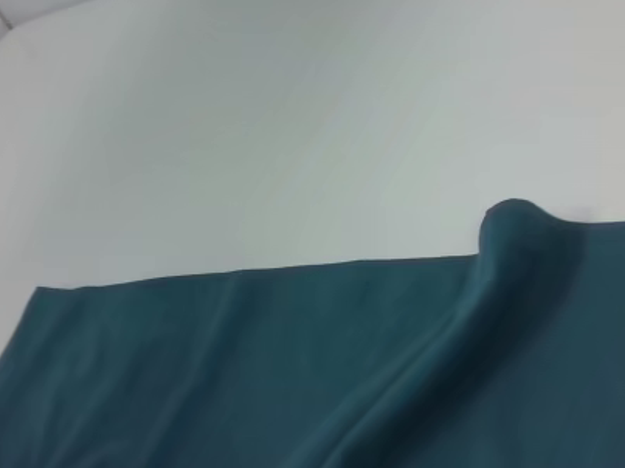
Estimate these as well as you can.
**What distance is the point at (x=450, y=163) from the camera at, in mm? A rough figure will do. Return JSON.**
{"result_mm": 560}

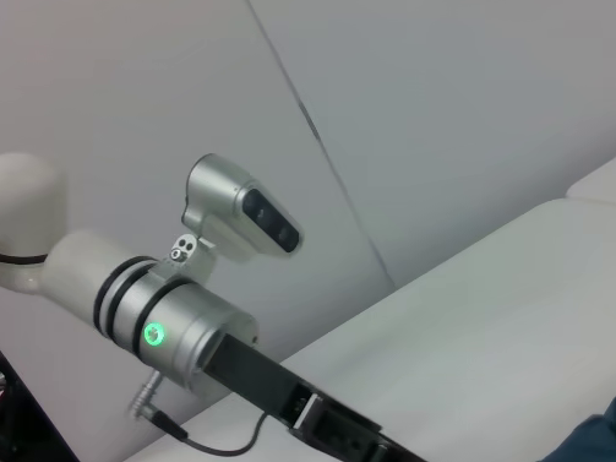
**What distance is the point at (x=98, y=96) from the camera at, in mm? A rough figure will do. Return JSON.**
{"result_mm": 819}

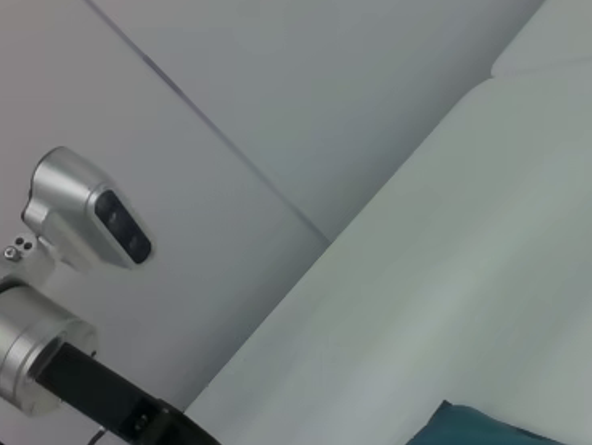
**What distance is the point at (x=177, y=93) from the camera at, in mm? A rough figure will do. Return JSON.**
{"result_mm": 892}

